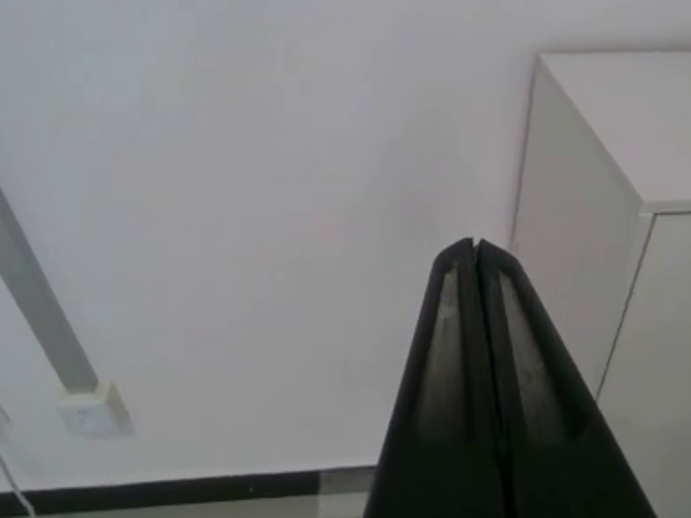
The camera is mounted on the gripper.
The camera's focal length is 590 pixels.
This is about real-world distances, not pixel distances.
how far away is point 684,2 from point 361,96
30.6 cm.
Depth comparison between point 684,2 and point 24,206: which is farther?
Point 24,206.
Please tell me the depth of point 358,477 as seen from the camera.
88.6 cm.
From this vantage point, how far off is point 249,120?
56.0 cm.
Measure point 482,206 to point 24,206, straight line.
45.4 cm.
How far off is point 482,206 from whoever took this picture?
61.4 cm.
